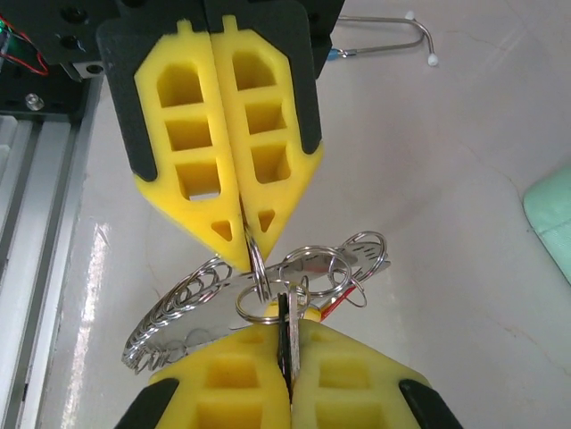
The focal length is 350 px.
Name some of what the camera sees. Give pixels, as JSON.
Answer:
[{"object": "keyring", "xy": [258, 268]}]

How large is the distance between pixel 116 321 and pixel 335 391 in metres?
0.227

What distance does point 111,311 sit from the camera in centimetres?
24.5

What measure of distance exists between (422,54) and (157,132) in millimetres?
424

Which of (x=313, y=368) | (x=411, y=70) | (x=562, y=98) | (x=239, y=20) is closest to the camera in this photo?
(x=313, y=368)

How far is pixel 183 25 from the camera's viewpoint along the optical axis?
88 mm

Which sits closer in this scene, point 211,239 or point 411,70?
point 211,239

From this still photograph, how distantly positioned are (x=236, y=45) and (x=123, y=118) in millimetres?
34

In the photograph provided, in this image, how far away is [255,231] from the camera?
0.097 metres

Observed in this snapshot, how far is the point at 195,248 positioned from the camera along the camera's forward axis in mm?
274

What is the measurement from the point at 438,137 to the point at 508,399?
24.6 cm

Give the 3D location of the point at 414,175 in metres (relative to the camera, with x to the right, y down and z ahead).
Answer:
(0.127, -0.038, 0.341)

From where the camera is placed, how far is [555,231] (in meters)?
0.315

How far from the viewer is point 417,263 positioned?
30.2cm

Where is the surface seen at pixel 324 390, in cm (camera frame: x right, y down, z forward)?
(0.7, 3.1, 6.1)

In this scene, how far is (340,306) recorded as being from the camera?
27.5cm

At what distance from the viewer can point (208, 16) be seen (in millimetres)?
89
